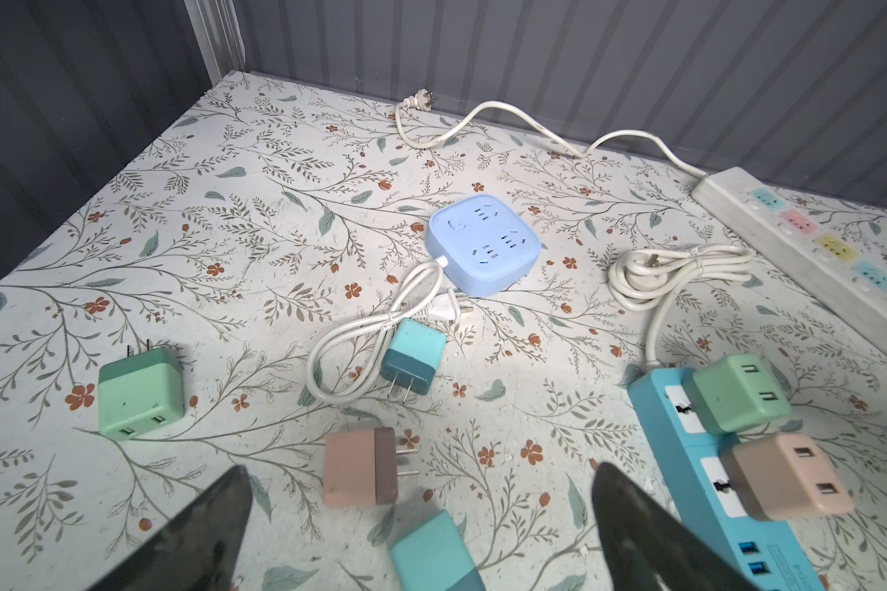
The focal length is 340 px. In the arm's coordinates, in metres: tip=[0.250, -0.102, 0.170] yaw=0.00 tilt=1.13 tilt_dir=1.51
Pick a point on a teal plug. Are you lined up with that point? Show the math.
Teal plug: at (411, 361)
Where the gripper would land, going straight down: (387, 538)
Gap right in the picture ≈ 0.012 m
Gap up in the picture ≈ 0.102 m
Picture right, in the arm's axes = (cos(yaw), sin(yaw)) = (cos(0.00), sin(0.00)) = (1.000, 0.000)
Picture up, in the arm's axes = (-sin(yaw), cos(yaw)) = (0.000, 1.000)
Move = gap right × picture right + gap up × picture up = 0.012 × (1.000, 0.000) + 0.102 × (0.000, 1.000) = (0.012, 0.102) m
Goal = tip + move = (0.250, -0.102) + (0.012, 0.102) = (0.262, 0.000) m
Distance to move = √(0.012² + 0.102²) = 0.103 m
Lined up (within 0.02 m)? 0.103 ≥ 0.02, so no
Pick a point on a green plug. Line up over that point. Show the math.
Green plug: at (737, 397)
Where the gripper would land, going straight down: (387, 538)
Gap right in the picture ≈ 0.234 m
Gap up in the picture ≈ 0.070 m
Picture right, in the arm's axes = (cos(yaw), sin(yaw)) = (cos(0.00), sin(0.00)) = (1.000, 0.000)
Picture up, in the arm's axes = (-sin(yaw), cos(yaw)) = (0.000, 1.000)
Move = gap right × picture right + gap up × picture up = 0.234 × (1.000, 0.000) + 0.070 × (0.000, 1.000) = (0.234, 0.070) m
Goal = tip + move = (0.250, -0.102) + (0.234, 0.070) = (0.484, -0.032) m
Distance to move = √(0.234² + 0.070²) = 0.244 m
Lined up before the move (within 0.02 m)? 0.244 ≥ 0.02, so no
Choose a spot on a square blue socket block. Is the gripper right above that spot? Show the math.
Square blue socket block: at (479, 233)
Where the gripper would land, going straight down: (387, 538)
Gap right in the picture ≈ 0.078 m
Gap up in the picture ≈ 0.233 m
Picture right, in the arm's axes = (cos(yaw), sin(yaw)) = (cos(0.00), sin(0.00)) = (1.000, 0.000)
Picture up, in the arm's axes = (-sin(yaw), cos(yaw)) = (0.000, 1.000)
Move = gap right × picture right + gap up × picture up = 0.078 × (1.000, 0.000) + 0.233 × (0.000, 1.000) = (0.078, 0.233) m
Goal = tip + move = (0.250, -0.102) + (0.078, 0.233) = (0.328, 0.131) m
Distance to move = √(0.078² + 0.233²) = 0.246 m
Lined up (within 0.02 m)? 0.246 ≥ 0.02, so no
